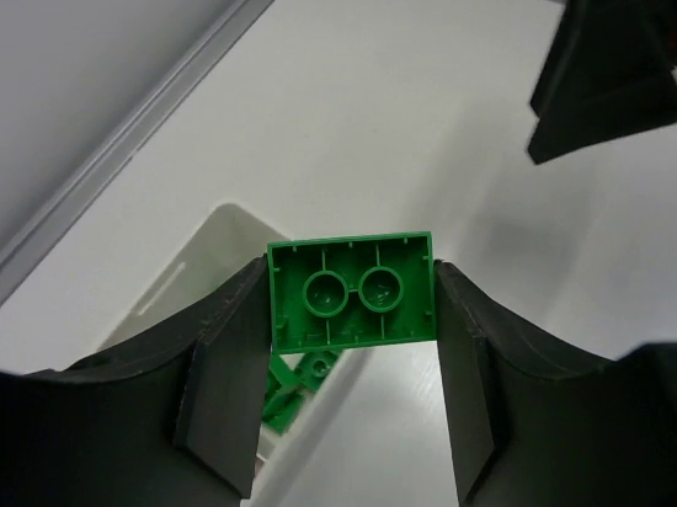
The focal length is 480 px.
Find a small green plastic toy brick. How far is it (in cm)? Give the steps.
Position in the image: (355, 291)
Endpoints: (348, 238), (356, 346)
Size in the image = sqrt((356 - 348)^2 + (346 - 238)^2) = 108 px
Real size: about 3.2 cm
Distance = focal length * real size / size in the image = 480 * 3.2 / 108 = 14.2 cm
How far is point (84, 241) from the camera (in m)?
0.44
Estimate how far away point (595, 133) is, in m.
0.24
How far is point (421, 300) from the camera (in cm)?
14.7
